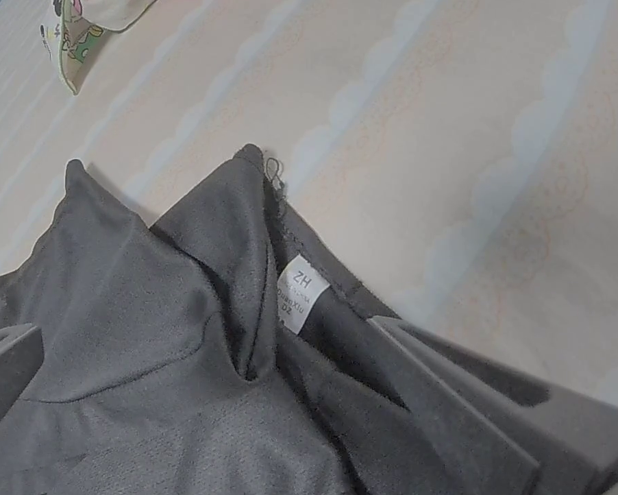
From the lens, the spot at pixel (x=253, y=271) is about 0.145 meters away.
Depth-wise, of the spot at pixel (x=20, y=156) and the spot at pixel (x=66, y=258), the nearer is the spot at pixel (x=66, y=258).
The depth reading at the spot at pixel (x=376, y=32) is 0.165 meters.
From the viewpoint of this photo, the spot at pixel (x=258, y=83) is 0.183 meters away.
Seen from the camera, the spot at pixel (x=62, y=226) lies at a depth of 0.201 meters.
